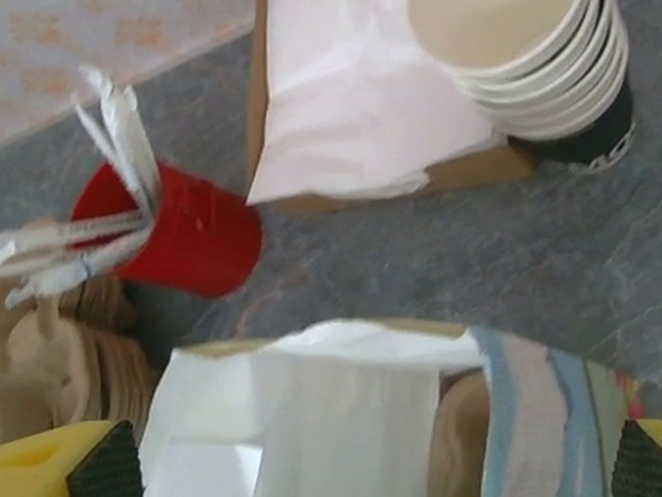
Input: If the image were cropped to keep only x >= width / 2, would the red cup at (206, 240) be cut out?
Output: yes
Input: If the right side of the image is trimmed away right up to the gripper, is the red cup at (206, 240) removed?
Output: no
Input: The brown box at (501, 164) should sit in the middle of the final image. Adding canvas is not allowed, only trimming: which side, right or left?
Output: left
